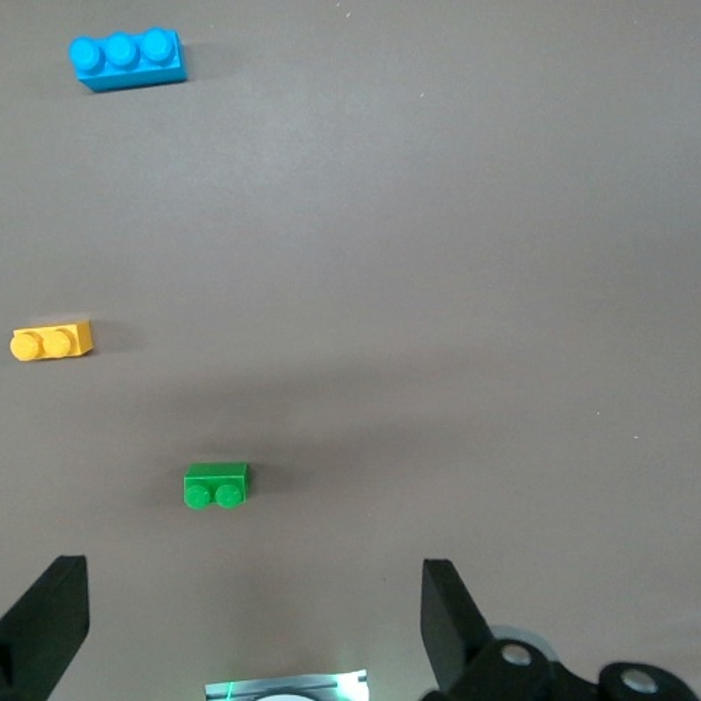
Shifting the green two-stud brick located at (218, 485) which way, left or right in the camera view, would widen the horizontal gap between it and the yellow block located at (51, 342)?
Answer:
Right.
Pulling the yellow block located at (51, 342) toward the side edge of the photo it's farthest from: left or right?
Answer:
Right.
